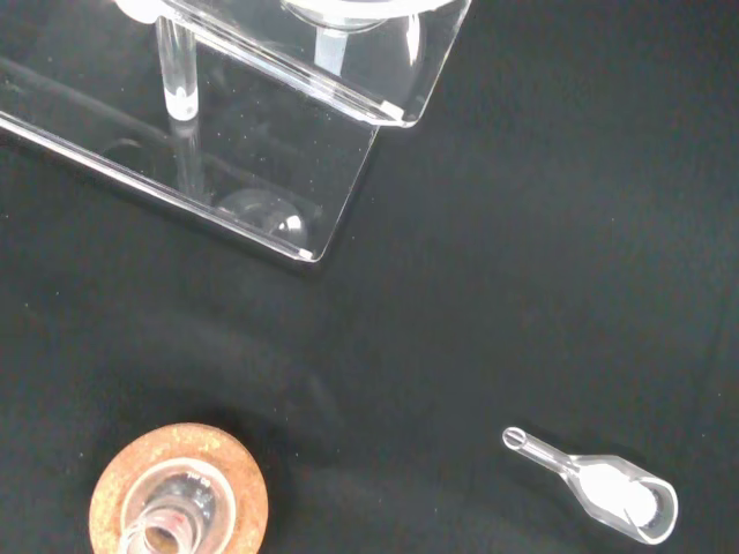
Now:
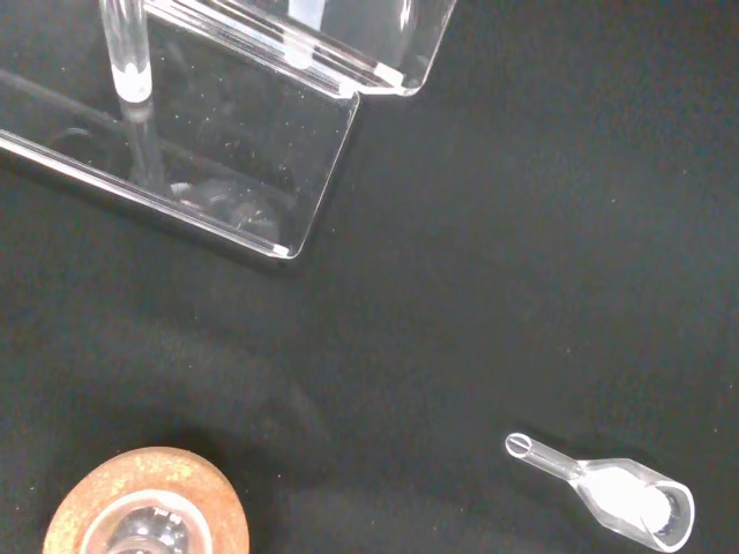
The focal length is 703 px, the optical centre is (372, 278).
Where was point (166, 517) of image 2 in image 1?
[198, 480]
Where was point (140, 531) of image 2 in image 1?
[175, 492]
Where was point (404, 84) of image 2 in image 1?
[404, 118]
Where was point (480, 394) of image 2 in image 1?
[482, 390]
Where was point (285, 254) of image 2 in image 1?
[309, 258]
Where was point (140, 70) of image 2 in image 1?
[188, 94]
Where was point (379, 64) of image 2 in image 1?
[384, 101]
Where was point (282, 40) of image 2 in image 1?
[308, 82]
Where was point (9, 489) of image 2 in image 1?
[62, 454]
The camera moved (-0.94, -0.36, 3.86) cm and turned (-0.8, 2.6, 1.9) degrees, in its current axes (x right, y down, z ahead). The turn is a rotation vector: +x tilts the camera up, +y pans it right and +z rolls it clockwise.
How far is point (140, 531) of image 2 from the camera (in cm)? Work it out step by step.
Same point in image 1: (175, 492)
Lens distortion: small
Without the rotation = (175, 492) rotated by (0.8, -2.6, -1.9) degrees = (148, 491)
Shift in y = 491 - 531 = -40 px
Pixels from centre = 491 - 278 = 213 px
Depth = (focal length * move down - pixels from centre * move ahead) / shift = (703 * (-0.36) - 213 * 3.86) / (-40) = (-253.08 - 822.18) / (-40) = -1075.26 / (-40) = 26.9 cm
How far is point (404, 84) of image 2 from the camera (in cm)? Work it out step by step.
Same point in image 1: (404, 118)
Lens distortion: small
Without the rotation = (404, 118) rotated by (0.8, -2.6, -1.9) degrees = (367, 107)
Shift in x = 367 - 404 = -37 px
Pixels from centre = 367 - 372 = -5 px
Depth = (focal length * move right - pixels from centre * move ahead) / shift = (703 * (-0.94) - (-5) * 3.86) / (-37) = (-660.82 - (-19.3)) / (-37) = -641.52 / (-37) = 17.3 cm
